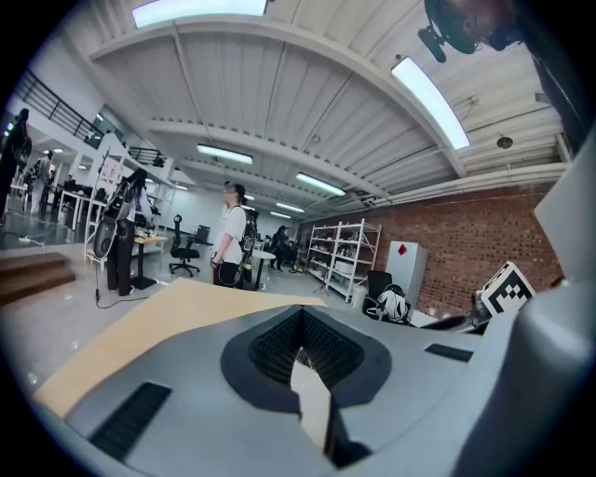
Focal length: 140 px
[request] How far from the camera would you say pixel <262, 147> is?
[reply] I'd say 2286 mm.
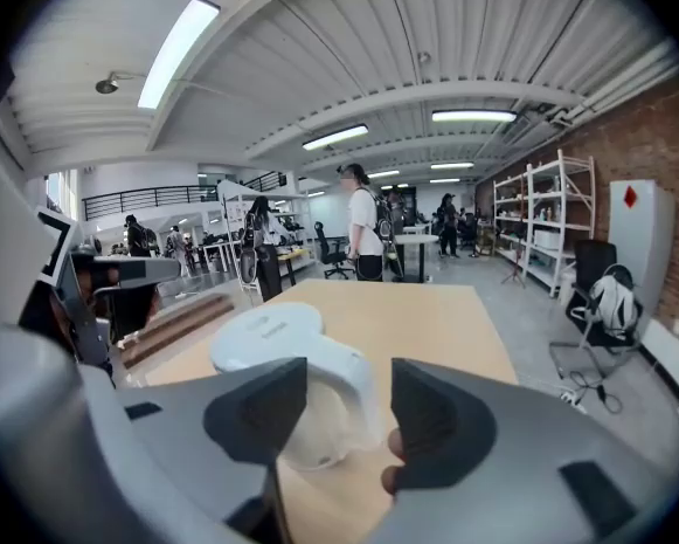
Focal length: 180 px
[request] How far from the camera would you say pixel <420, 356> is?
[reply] I'd say 423 mm.
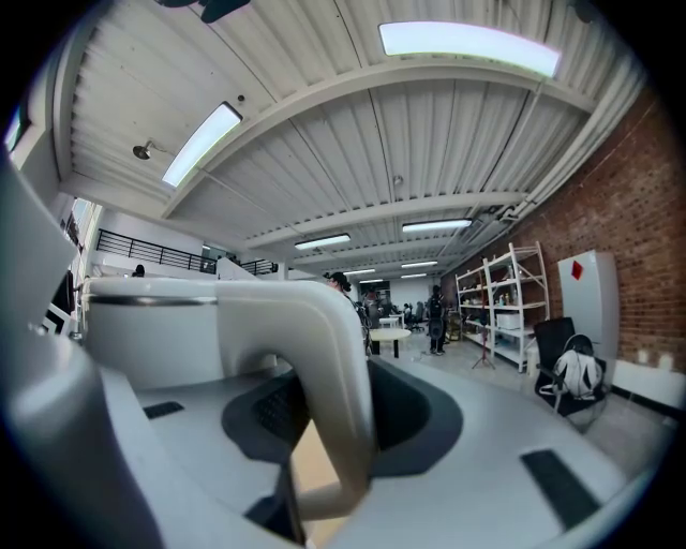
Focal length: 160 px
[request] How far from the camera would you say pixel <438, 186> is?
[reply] I'd say 2041 mm.
